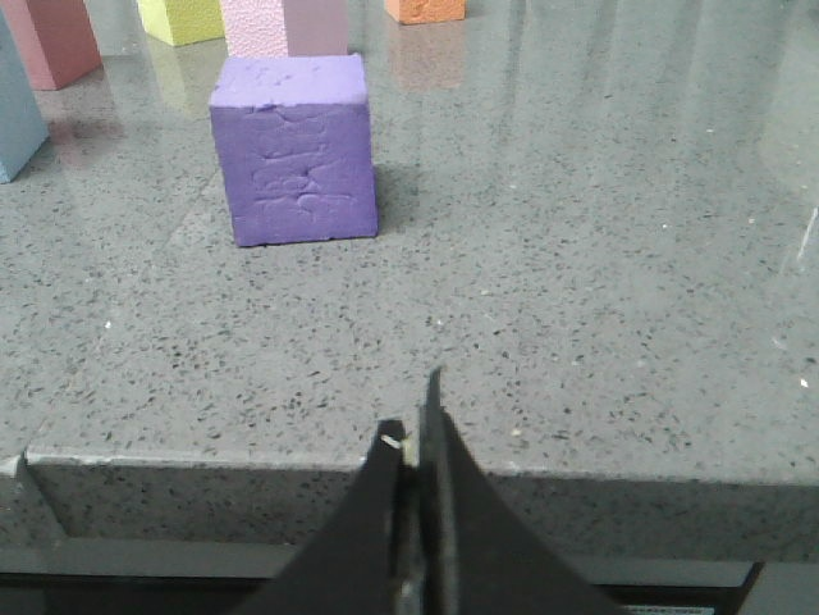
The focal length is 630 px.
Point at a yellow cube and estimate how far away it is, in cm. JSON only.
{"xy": [177, 22], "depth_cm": 50.0}
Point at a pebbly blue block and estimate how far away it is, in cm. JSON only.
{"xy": [23, 131], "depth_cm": 33.4}
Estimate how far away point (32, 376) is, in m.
0.202
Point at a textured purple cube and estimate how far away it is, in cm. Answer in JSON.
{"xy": [288, 115], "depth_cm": 23.2}
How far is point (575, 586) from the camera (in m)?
0.065
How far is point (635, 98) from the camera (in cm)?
39.1
